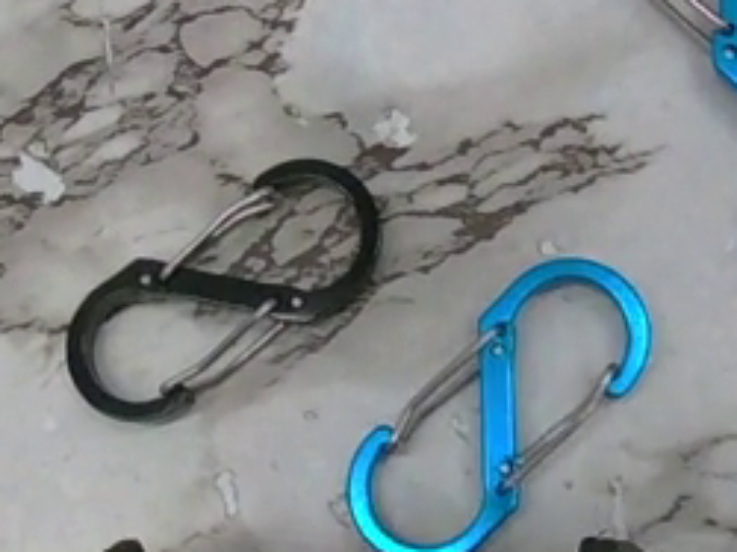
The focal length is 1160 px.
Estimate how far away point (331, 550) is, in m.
0.169
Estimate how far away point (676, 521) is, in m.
0.164
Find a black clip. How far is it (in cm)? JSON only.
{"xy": [151, 281], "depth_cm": 16.9}
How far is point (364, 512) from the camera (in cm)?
16.5
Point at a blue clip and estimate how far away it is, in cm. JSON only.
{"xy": [490, 355], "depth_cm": 16.4}
